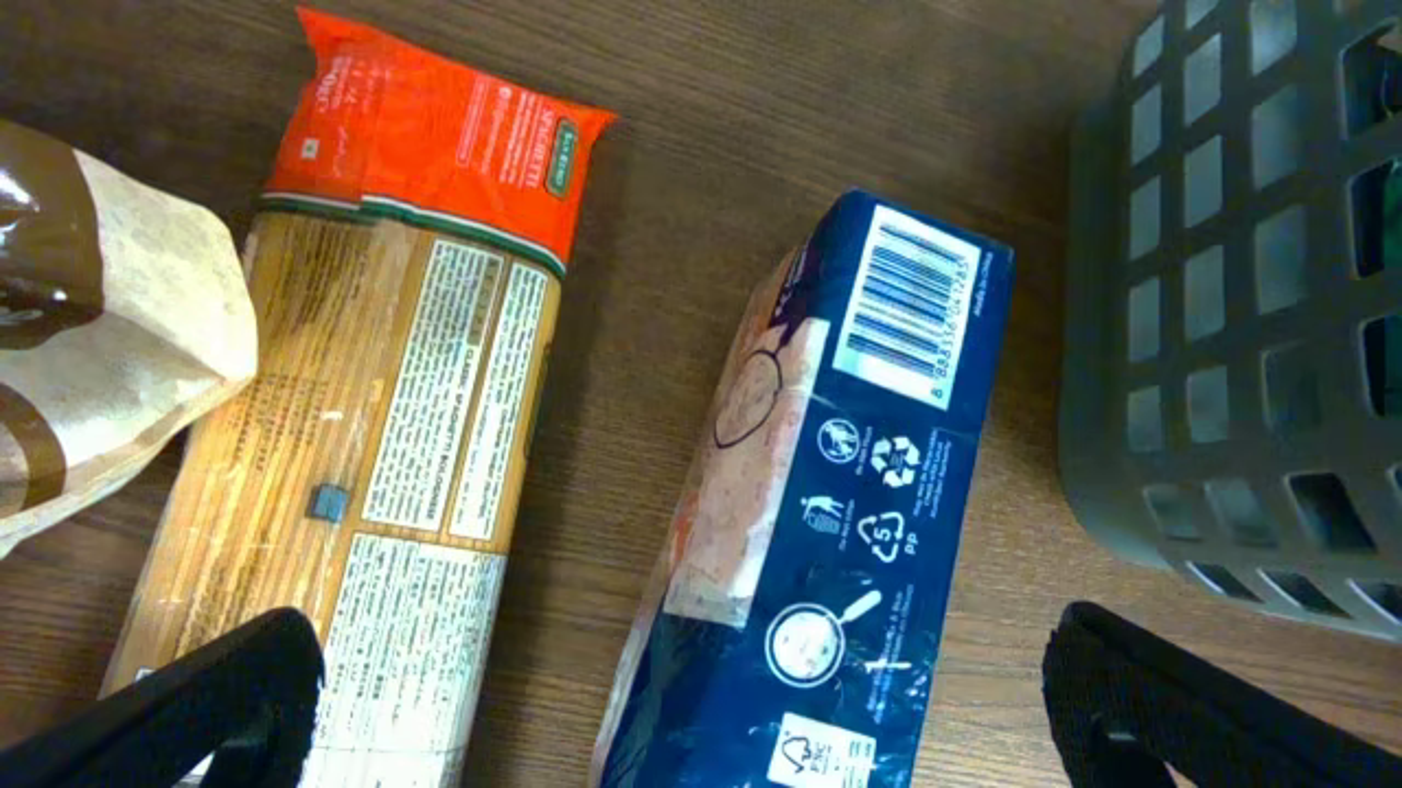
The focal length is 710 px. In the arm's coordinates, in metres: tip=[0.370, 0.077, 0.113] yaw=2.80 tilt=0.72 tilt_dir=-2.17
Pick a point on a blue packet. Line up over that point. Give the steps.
Blue packet: pixel (776, 668)
Where the gripper would land: (607, 602)
Gap right in the picture ≈ 0.028 m
Gap up in the picture ≈ -0.010 m
Picture right, in the arm's axes = (cos(yaw), sin(yaw)) = (cos(2.80), sin(2.80)) = (-0.942, 0.335)
Picture up, in the arm's axes = (-sin(yaw), cos(yaw)) = (-0.335, -0.942)
Move = gap right × picture right + gap up × picture up = 0.028 × (-0.942, 0.335) + (-0.010) × (-0.335, -0.942) = (-0.023, 0.019) m
Goal = tip + move = (0.370, 0.077) + (-0.023, 0.019) = (0.347, 0.096) m
Distance to move = √((-0.023)² + 0.019²) = 0.030 m
Lined up already (within 0.02 m)? 0.030 ≥ 0.02, so no
